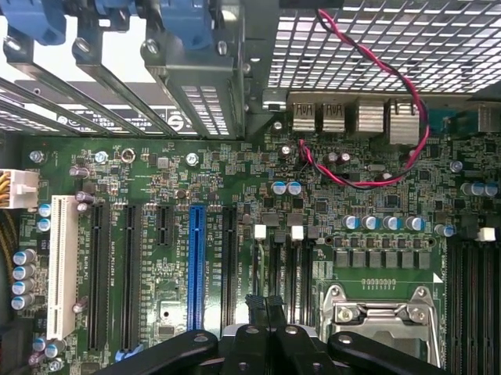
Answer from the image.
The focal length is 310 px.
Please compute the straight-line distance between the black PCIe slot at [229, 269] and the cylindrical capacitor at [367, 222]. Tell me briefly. From the black PCIe slot at [229, 269] to the cylindrical capacitor at [367, 222] it is 0.092 m.
